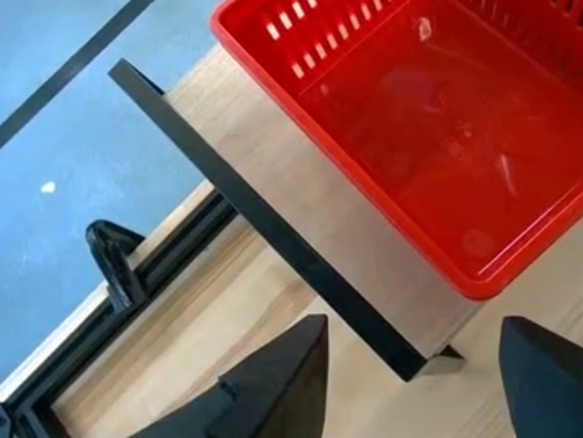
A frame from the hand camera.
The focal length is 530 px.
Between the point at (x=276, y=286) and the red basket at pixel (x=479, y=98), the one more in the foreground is the red basket at pixel (x=479, y=98).
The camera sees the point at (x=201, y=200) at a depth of seventeen inches.
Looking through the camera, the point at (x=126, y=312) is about sixteen inches away.
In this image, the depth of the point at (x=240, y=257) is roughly sixteen inches.
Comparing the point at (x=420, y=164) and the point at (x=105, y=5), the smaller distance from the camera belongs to the point at (x=420, y=164).
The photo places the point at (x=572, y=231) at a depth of thirteen inches.
